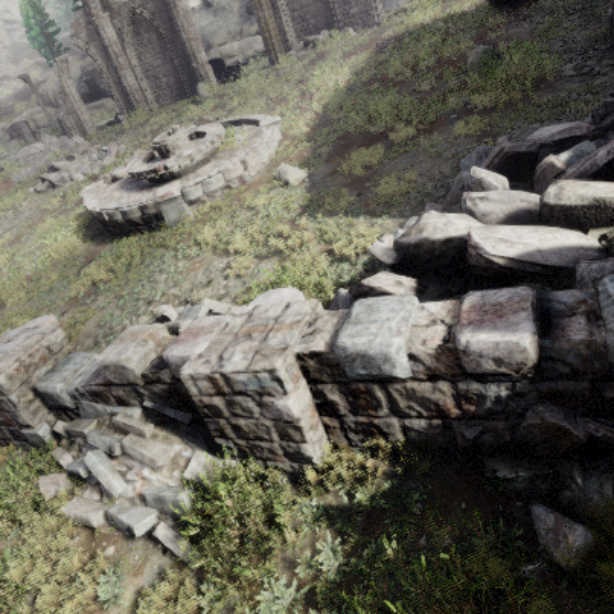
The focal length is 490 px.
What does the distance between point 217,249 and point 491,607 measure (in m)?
8.37

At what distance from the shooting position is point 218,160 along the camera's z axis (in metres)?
13.8

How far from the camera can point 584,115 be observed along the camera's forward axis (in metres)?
8.74

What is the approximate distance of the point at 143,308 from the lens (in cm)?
989

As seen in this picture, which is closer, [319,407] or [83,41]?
[319,407]

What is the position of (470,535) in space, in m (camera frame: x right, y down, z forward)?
(1.48, 2.09, 4.48)

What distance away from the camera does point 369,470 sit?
5.16 meters

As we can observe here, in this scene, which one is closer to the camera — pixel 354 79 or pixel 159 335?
pixel 159 335

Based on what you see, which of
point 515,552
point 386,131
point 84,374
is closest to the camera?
point 515,552

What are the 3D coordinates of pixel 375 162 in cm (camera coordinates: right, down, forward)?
(143, -305, 1046)

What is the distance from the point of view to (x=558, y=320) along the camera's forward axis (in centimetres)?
418

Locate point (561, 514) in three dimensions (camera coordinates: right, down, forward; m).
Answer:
(2.17, 1.78, 4.24)

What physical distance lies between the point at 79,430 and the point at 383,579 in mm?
4728

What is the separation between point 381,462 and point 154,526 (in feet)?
9.27

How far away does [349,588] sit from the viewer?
4.45 m

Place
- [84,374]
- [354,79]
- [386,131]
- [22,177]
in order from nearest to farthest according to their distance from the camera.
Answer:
[84,374], [386,131], [354,79], [22,177]

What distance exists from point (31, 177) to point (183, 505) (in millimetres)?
22287

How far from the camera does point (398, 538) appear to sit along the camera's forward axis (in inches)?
184

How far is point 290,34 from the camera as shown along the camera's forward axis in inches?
876

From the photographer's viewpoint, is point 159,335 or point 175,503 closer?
point 175,503

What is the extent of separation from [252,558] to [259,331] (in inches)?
94.5

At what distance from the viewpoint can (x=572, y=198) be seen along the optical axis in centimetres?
544

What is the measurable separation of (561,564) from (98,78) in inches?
1882
